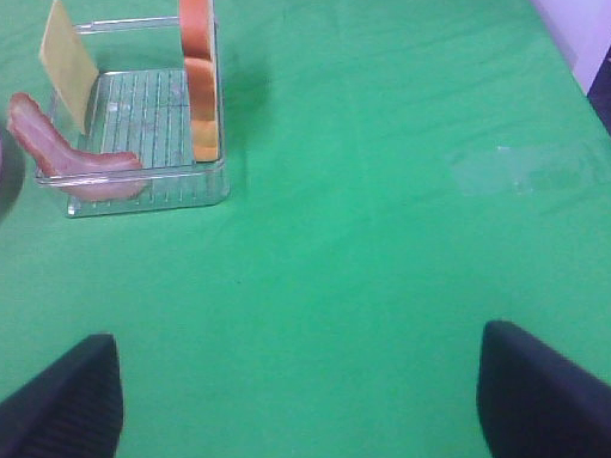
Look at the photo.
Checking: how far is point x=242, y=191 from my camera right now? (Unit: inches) 18.3 in
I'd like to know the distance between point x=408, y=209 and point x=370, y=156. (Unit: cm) 6.2 cm
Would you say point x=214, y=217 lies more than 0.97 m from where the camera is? no
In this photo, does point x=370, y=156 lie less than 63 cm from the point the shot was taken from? yes
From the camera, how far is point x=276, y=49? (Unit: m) 0.576 m
